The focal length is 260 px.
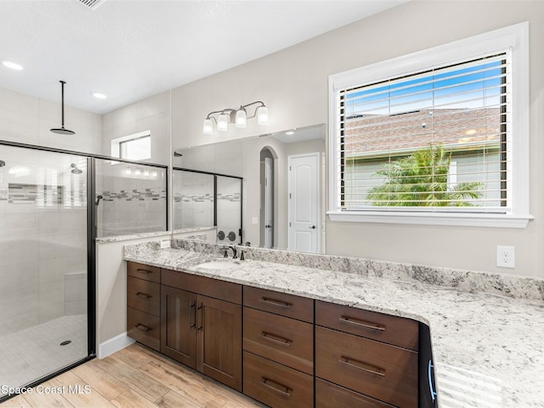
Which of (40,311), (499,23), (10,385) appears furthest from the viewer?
(40,311)

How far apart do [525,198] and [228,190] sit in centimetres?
218

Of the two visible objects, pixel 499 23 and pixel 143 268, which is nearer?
pixel 499 23

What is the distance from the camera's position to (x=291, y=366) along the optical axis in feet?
5.23

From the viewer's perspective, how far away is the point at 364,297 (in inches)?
56.9

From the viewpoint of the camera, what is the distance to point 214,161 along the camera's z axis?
2754mm

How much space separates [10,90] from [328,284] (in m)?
3.67

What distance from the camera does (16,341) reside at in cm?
214

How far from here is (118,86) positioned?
9.37ft

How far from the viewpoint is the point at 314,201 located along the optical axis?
83.5 inches

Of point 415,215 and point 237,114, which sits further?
point 237,114

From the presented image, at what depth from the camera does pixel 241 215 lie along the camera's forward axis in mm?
2553

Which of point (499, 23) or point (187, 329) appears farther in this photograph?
point (187, 329)

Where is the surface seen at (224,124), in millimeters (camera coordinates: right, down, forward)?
(-460, -760, 2516)

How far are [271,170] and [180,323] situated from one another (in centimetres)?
149

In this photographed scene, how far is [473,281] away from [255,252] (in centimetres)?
159

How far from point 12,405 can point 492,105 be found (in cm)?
368

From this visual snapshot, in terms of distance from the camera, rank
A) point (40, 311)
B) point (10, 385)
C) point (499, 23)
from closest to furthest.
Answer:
point (499, 23) < point (10, 385) < point (40, 311)

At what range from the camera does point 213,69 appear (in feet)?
8.51

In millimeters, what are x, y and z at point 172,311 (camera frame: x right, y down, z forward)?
(-843, 914, 2213)

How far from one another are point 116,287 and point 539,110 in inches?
134

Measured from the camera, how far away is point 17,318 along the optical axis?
216 centimetres

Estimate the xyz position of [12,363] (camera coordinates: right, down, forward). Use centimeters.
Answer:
(-203, 125, 203)
